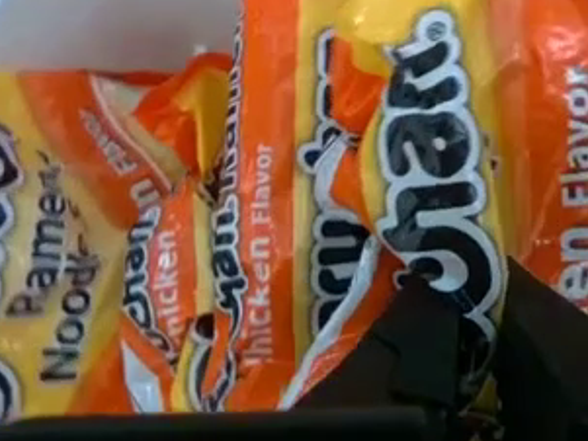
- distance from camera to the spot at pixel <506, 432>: 0.082 m
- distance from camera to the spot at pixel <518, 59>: 0.092 m
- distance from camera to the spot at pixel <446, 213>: 0.086 m
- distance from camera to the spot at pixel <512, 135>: 0.093 m
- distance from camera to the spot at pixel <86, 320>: 0.158 m
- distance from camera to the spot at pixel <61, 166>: 0.163 m
